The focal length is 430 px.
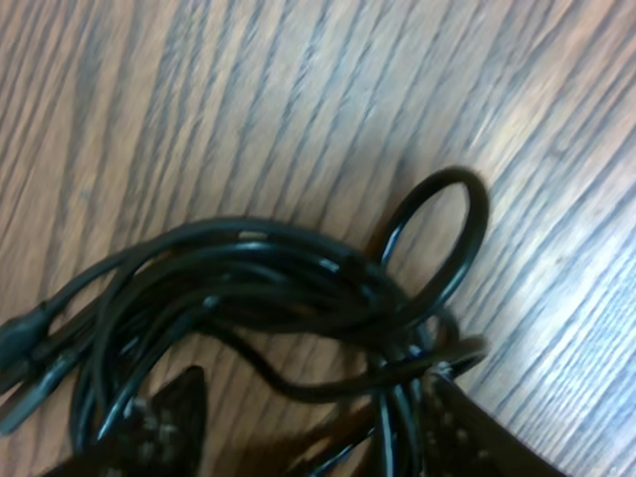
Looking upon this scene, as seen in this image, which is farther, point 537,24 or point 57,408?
point 57,408

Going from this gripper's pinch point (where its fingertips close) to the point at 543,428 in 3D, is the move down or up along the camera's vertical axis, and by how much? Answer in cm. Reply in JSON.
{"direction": "down", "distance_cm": 2.6}

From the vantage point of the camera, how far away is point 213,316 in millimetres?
130

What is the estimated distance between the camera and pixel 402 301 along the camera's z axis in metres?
0.115

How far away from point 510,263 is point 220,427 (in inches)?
4.35

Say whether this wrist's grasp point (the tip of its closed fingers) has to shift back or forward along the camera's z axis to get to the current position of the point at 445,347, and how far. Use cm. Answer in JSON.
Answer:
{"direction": "forward", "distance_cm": 2.5}

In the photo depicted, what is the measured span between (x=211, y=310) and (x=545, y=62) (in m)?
0.118

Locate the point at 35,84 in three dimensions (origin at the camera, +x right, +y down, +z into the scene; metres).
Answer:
(-0.091, -0.050, 0.138)

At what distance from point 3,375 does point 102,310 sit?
0.052m

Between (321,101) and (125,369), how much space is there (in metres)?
0.104

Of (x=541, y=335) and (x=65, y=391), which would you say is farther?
(x=65, y=391)

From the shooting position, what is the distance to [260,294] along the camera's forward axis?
122mm

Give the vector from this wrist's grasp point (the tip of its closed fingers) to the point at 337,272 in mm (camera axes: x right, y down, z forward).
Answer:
(6, -25, 22)

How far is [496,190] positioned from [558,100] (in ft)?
0.097

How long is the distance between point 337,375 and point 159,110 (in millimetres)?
101

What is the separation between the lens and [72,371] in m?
0.153

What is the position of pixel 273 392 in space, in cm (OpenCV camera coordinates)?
(-1.5, 5.2, 14.5)

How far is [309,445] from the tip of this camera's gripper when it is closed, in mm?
63

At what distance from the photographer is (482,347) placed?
5.03 inches

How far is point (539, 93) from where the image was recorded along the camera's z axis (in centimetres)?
12.0

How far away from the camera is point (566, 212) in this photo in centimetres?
12.4

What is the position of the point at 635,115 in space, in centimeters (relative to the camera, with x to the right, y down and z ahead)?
(8.8, -3.4, 11.8)

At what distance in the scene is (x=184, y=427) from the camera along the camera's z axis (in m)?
0.080

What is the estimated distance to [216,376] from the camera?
14.6 cm
